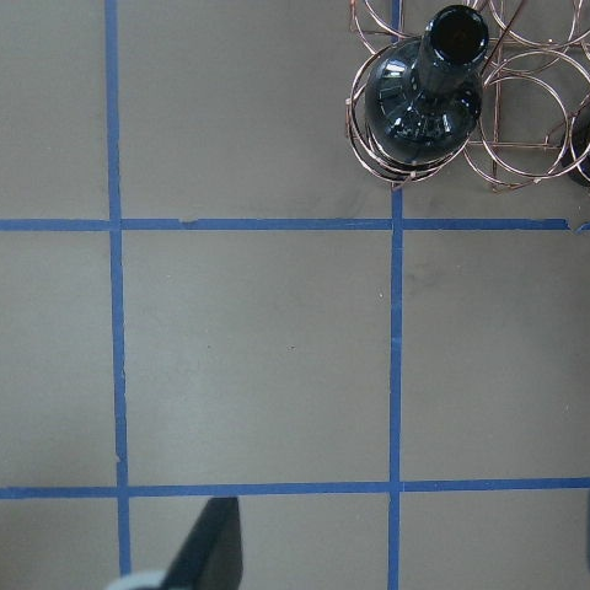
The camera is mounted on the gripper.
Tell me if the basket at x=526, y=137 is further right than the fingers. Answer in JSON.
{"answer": true}
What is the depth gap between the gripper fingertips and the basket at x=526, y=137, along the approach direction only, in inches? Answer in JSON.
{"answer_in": 14.0}
